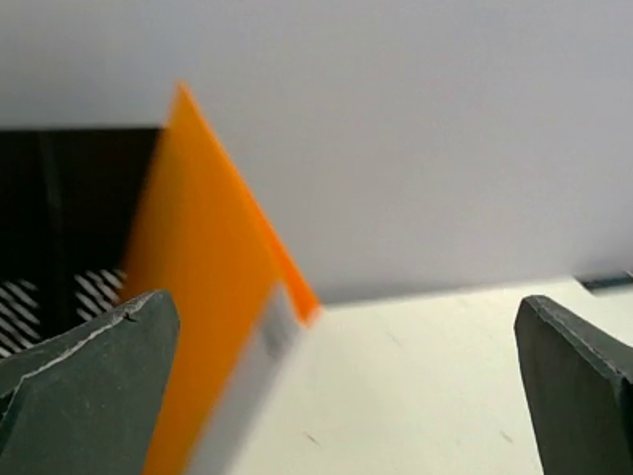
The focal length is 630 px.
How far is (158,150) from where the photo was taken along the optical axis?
46.9cm

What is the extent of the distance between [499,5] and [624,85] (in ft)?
0.763

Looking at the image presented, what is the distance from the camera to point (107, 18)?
47.9cm

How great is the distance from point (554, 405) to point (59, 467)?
87 mm

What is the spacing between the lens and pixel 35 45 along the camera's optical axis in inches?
18.68

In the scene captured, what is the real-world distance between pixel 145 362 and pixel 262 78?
45.2 cm

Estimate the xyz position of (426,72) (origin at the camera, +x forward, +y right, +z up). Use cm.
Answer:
(61.2, 10.9, 16.3)

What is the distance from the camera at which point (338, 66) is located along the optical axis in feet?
1.883

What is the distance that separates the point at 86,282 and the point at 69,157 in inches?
4.88

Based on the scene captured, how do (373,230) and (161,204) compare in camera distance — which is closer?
(161,204)

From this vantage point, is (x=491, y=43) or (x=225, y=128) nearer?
(x=225, y=128)

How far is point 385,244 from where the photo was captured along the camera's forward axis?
74.7cm

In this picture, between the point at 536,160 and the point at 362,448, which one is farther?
the point at 536,160

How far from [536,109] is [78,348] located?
67.5cm

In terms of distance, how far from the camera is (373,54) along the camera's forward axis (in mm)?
580

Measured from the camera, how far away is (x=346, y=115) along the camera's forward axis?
611mm

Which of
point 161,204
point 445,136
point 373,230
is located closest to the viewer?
point 161,204

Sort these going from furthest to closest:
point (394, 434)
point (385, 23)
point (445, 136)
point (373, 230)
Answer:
1. point (373, 230)
2. point (445, 136)
3. point (394, 434)
4. point (385, 23)

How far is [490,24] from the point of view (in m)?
0.602

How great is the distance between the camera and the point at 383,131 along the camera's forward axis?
639mm

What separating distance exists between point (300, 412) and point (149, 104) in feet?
1.051

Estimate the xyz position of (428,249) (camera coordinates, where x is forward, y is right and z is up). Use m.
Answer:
(0.781, 0.141, -0.015)

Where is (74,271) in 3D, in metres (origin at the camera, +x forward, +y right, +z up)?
(0.528, -0.197, -0.028)
